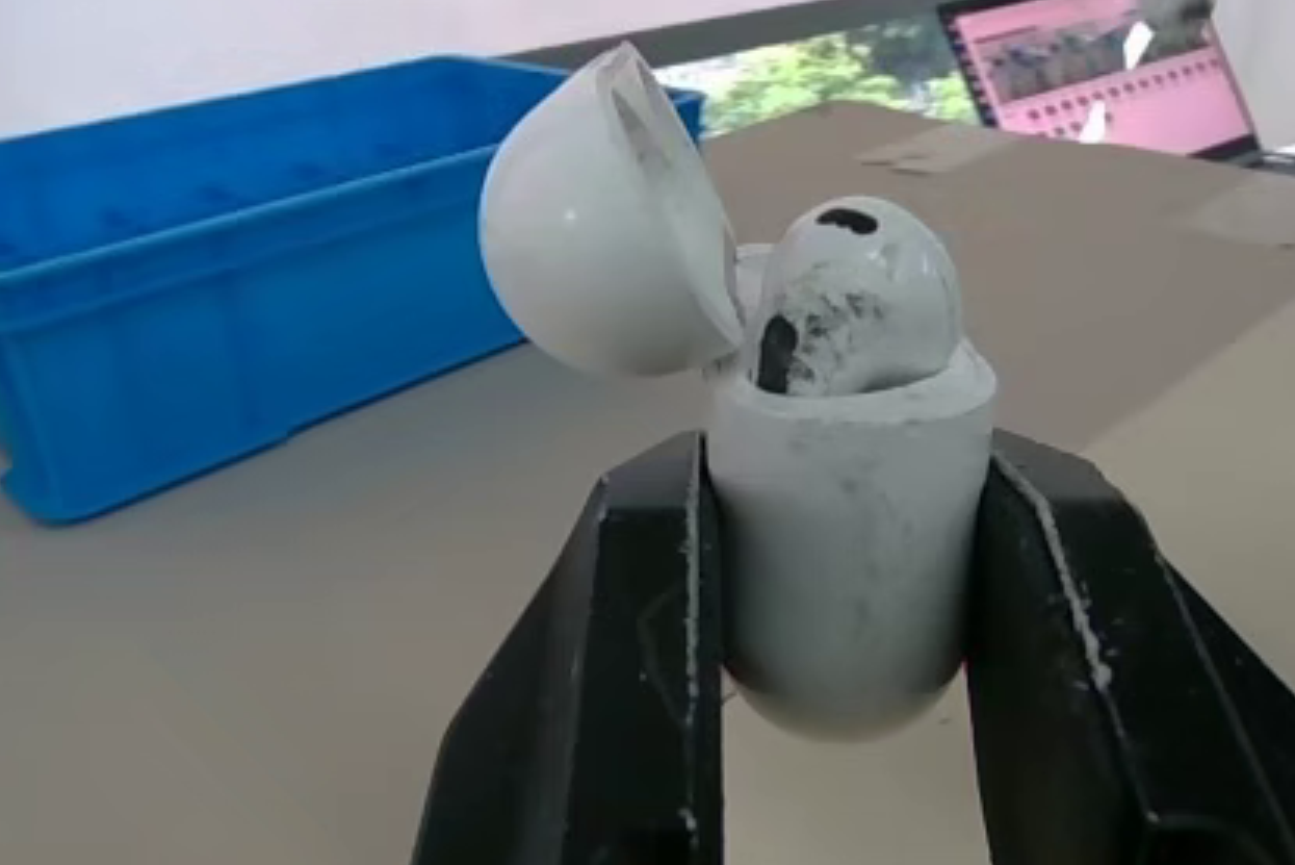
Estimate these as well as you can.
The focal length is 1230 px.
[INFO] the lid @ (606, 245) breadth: 0.017 meters
